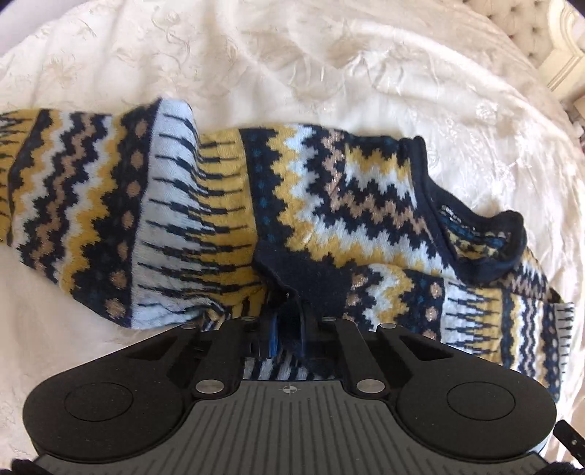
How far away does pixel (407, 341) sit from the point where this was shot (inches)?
3.3 inches
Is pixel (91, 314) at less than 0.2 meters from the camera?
yes
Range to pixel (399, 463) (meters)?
0.035 meters
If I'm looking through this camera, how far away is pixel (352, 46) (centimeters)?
28.3 centimeters
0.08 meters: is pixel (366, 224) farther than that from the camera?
yes
